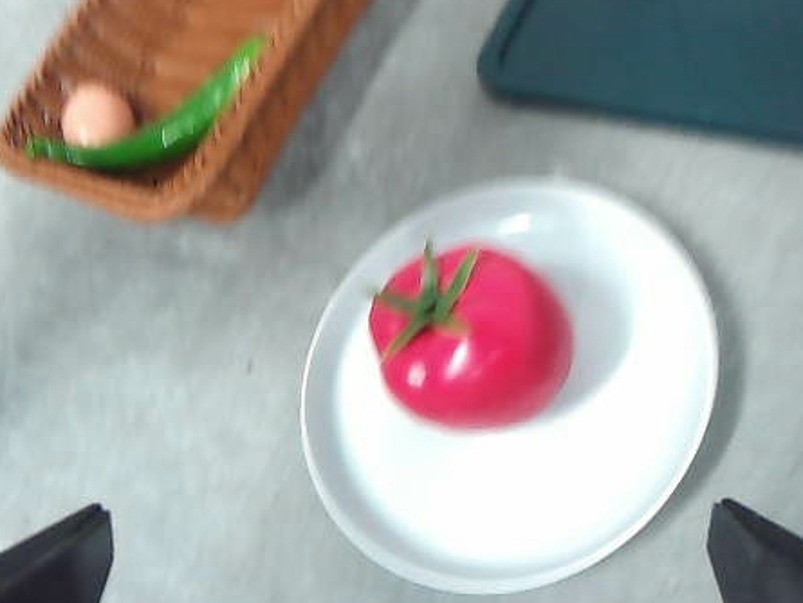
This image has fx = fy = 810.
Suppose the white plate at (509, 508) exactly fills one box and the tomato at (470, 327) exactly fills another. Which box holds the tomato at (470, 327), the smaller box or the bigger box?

the smaller box

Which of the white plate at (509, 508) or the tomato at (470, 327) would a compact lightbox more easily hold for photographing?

the tomato

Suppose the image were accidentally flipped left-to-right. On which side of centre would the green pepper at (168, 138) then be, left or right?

right

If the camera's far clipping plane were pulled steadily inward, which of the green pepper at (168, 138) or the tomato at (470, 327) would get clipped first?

the green pepper

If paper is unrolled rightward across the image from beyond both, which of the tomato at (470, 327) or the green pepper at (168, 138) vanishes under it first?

the green pepper

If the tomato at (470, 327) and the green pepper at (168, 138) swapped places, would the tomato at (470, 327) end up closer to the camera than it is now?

no

